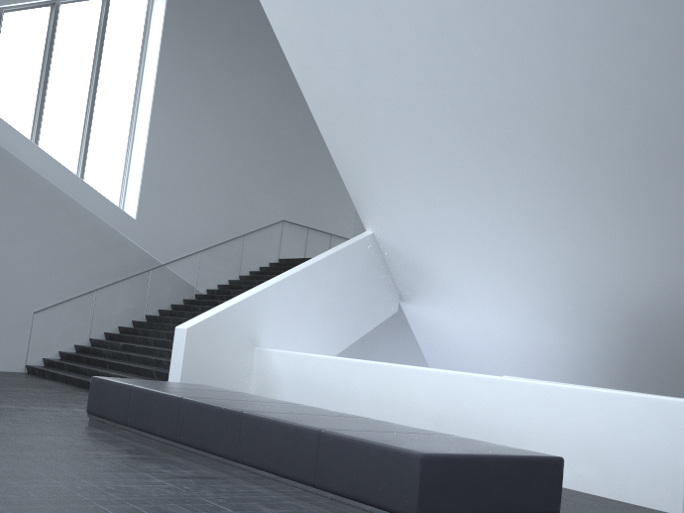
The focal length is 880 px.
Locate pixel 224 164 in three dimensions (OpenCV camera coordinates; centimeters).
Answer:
(-308, -242, 2306)

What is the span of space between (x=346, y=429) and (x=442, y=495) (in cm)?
128

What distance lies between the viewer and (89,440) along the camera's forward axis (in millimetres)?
9003

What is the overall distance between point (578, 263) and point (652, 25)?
16.2 ft

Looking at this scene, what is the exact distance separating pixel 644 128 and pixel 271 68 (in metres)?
15.9

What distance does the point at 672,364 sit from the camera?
42.9 feet

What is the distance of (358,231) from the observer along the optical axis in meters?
27.5

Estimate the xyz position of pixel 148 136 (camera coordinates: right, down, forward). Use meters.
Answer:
(-4.62, -2.86, 21.01)

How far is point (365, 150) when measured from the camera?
15.8m

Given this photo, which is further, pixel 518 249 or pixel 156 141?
pixel 156 141

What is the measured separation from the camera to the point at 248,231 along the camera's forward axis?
939 inches

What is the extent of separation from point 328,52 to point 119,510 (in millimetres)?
9973

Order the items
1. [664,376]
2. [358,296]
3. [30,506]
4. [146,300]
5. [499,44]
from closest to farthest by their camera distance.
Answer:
[30,506]
[499,44]
[664,376]
[358,296]
[146,300]

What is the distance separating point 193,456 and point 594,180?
247 inches

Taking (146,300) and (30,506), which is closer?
(30,506)

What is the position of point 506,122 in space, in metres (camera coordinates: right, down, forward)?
(2.23, -1.82, 11.90)

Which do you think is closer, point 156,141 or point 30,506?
point 30,506

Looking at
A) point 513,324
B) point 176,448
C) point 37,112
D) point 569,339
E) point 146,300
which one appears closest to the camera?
point 176,448

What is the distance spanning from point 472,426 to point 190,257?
12.9 m

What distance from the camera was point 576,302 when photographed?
1394cm

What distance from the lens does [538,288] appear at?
1457cm

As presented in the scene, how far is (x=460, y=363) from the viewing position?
20.0 meters

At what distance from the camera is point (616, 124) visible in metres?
10.2
